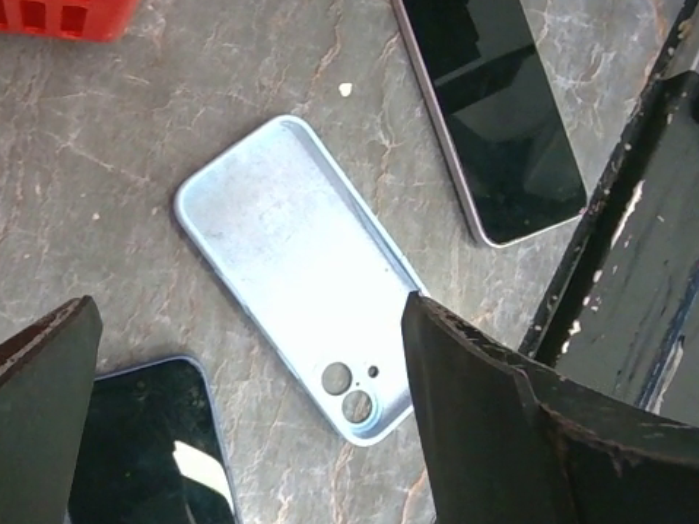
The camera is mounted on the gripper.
Estimate the distance from the camera to point (676, 136). Use centimeters. Just the number.
39.1

depth from camera for point (625, 434)
Use centimeters. Just the number.
7.9

Depth to point (607, 8), please. Use centimeters. Just the number.
37.8

What is the distance between the camera and point (486, 235)? Use centimeters. Just the number.
33.3

